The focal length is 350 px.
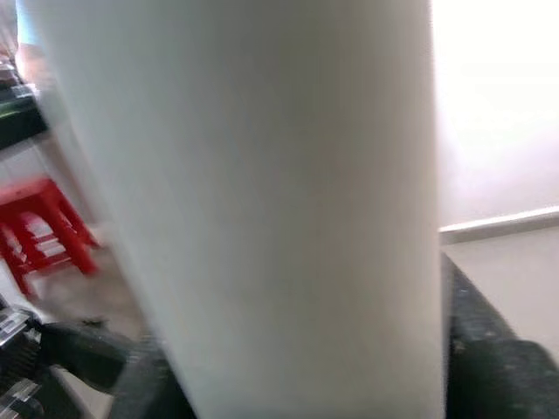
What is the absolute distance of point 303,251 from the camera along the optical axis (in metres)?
0.054

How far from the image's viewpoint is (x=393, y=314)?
0.060m

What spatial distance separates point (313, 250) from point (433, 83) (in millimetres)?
31

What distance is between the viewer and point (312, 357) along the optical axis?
62mm

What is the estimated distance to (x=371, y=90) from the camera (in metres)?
0.046

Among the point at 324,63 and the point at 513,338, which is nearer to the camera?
the point at 324,63

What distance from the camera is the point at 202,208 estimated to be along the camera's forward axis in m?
0.053

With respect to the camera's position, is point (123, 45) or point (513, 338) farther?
point (513, 338)

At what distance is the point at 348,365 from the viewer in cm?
6.3

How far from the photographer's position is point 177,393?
6.7cm

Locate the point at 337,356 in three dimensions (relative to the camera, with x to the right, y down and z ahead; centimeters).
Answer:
(1.0, 2.6, 6.2)

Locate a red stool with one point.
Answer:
[43,227]

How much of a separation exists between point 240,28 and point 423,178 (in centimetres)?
3.4

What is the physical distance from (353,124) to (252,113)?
0.014 metres

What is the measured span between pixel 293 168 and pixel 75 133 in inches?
1.29

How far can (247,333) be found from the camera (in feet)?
0.198

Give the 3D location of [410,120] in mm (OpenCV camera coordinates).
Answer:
(18, -12, 49)
